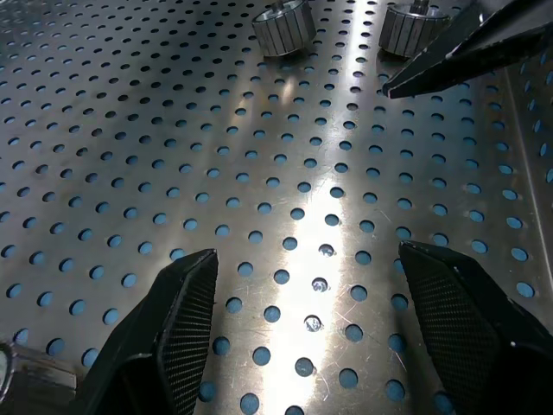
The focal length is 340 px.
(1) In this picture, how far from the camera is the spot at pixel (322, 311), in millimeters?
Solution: 123
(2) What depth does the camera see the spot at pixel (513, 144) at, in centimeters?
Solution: 16.2
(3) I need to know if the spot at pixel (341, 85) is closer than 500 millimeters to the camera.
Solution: yes
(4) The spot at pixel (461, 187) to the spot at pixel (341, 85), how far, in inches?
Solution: 3.4
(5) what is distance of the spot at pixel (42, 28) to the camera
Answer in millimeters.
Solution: 248
